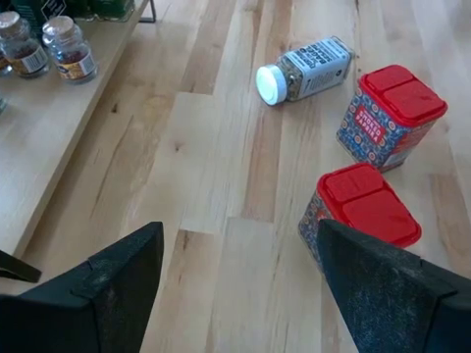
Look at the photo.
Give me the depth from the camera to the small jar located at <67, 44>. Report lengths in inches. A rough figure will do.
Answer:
12 inches
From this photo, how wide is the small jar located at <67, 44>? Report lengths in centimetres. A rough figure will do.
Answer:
4 centimetres
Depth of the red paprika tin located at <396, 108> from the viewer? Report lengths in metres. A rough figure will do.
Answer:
0.26 metres
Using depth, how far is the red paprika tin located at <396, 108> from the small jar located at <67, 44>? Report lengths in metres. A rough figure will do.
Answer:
0.31 metres
